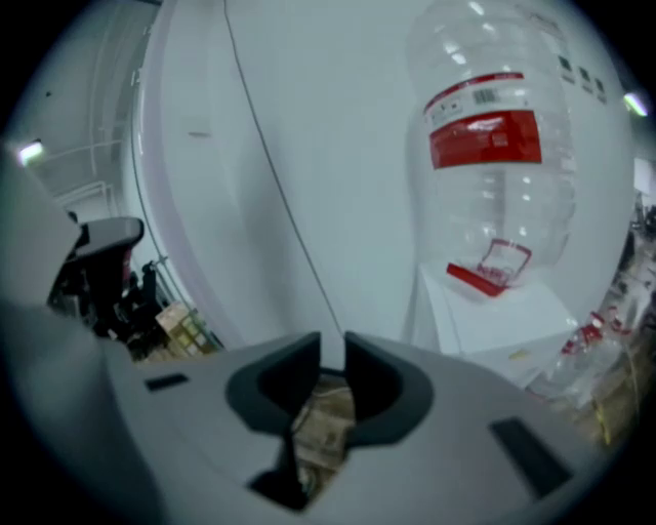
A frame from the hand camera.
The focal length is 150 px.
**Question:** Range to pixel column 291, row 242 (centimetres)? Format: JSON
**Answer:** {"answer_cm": 50.8}

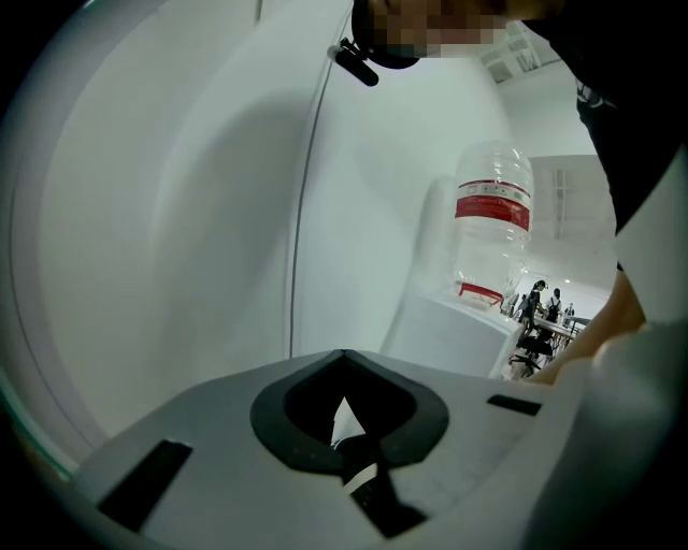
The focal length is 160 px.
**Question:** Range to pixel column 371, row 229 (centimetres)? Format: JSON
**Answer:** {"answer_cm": 35.2}

